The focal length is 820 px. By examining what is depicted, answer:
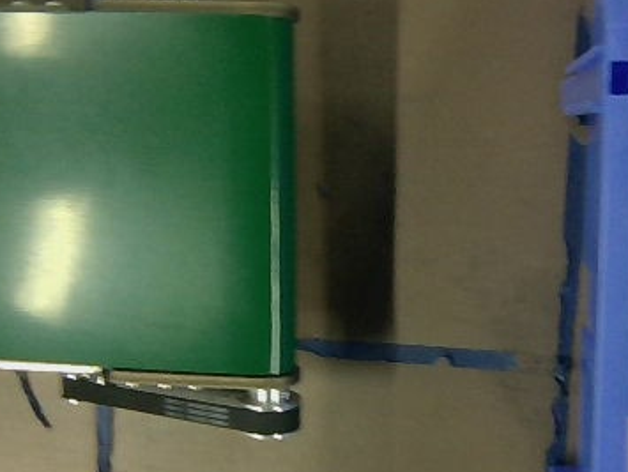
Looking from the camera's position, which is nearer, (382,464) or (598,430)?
(598,430)

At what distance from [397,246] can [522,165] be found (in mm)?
74

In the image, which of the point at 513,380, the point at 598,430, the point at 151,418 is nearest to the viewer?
the point at 598,430

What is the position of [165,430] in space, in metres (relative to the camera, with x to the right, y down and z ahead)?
(-0.079, 0.105, 0.448)

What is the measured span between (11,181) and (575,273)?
0.860 ft

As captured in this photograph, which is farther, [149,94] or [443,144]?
[443,144]

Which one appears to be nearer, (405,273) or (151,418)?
(405,273)

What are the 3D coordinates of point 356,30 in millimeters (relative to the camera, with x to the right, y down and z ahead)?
(21, -99, 401)

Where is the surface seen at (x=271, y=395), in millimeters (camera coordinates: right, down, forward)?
(-18, 70, 361)

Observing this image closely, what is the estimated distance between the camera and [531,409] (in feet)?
1.338

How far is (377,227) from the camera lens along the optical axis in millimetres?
410

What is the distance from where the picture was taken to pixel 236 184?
350 millimetres

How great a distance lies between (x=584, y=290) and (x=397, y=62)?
0.474ft

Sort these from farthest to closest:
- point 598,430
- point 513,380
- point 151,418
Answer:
point 151,418, point 513,380, point 598,430

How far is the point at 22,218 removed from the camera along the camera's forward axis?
0.371 metres

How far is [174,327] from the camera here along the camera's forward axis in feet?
1.190

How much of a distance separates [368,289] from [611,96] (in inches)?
7.54

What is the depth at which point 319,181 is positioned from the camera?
413 mm

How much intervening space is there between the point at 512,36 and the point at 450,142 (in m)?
0.058

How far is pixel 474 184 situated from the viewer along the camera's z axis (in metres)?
0.399

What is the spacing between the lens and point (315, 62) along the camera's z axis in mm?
407

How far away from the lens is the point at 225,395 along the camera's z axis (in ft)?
1.205
